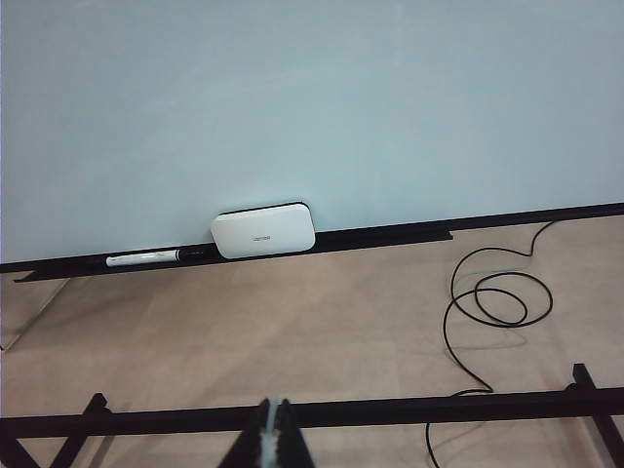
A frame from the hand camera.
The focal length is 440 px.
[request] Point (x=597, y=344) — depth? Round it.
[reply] 1.16 metres
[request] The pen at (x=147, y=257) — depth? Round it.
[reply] 0.61 metres
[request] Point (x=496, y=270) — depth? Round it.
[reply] 1.49 metres
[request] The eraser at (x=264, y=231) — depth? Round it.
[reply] 0.55 metres
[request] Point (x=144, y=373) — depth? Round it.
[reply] 1.41 metres
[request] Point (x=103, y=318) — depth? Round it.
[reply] 1.71 metres
